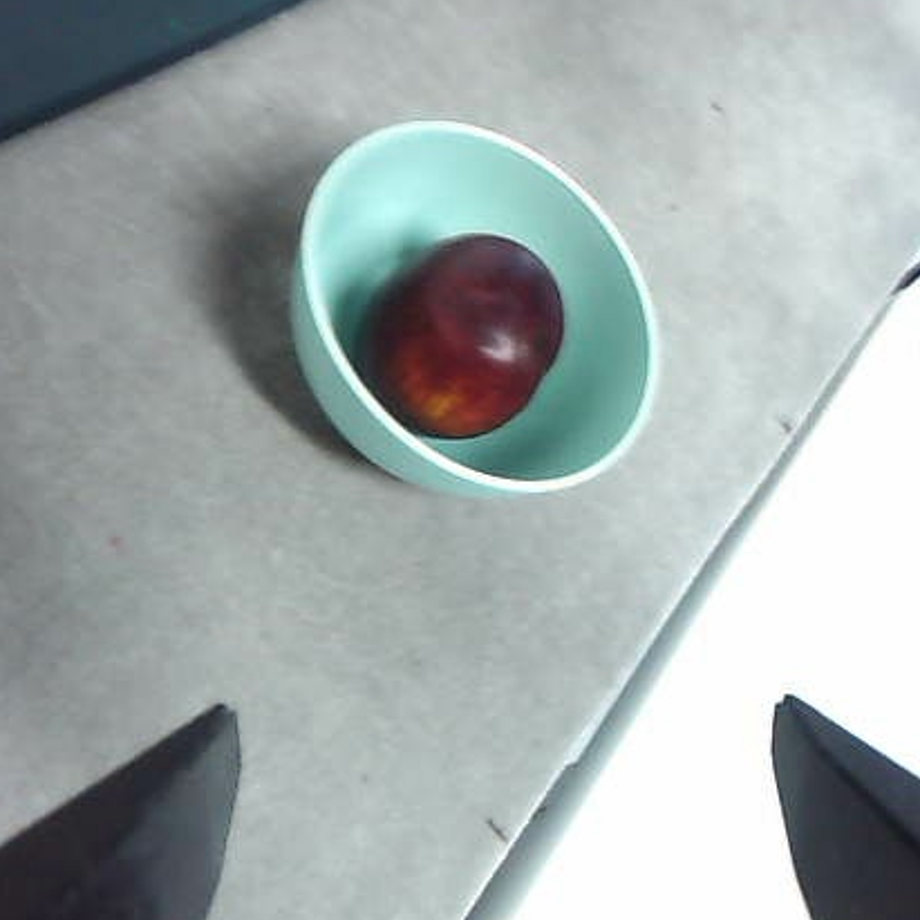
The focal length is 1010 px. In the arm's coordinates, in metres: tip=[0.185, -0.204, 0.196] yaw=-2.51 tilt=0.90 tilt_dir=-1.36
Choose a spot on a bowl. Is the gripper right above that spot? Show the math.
Bowl: at (363, 191)
Where the gripper would land: (206, 857)
Offset right in the picture ≈ 0.014 m
Offset up in the picture ≈ 0.190 m
Picture right, in the arm's axes = (cos(yaw), sin(yaw)) = (cos(-2.51), sin(-2.51)) = (-0.807, -0.590)
Picture up, in the arm's axes = (-sin(yaw), cos(yaw)) = (0.590, -0.807)
Move = offset right × picture right + offset up × picture up = 0.014 × (-0.807, -0.590) + 0.190 × (0.590, -0.807) = (0.101, -0.162) m
Target = tip + move = (0.185, -0.204) + (0.101, -0.162) = (0.286, -0.366) m
Distance to move = √(0.101² + (-0.162)²) = 0.191 m
Lined up (within 0.02 m)? 0.191 ≥ 0.02, so no
